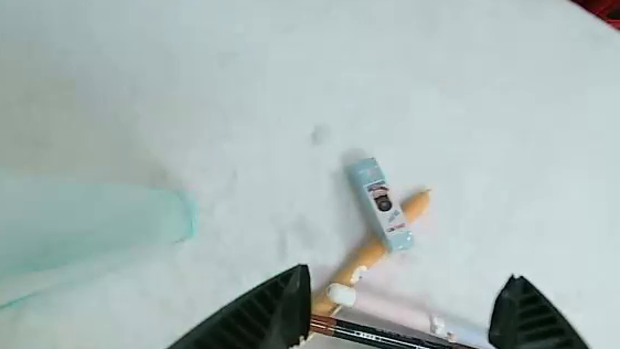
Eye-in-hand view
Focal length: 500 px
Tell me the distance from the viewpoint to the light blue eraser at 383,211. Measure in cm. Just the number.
28.7

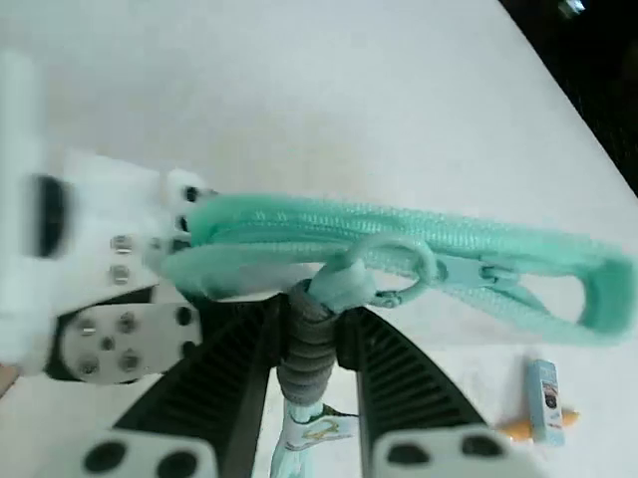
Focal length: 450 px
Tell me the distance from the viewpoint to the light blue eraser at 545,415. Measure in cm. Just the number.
32.2

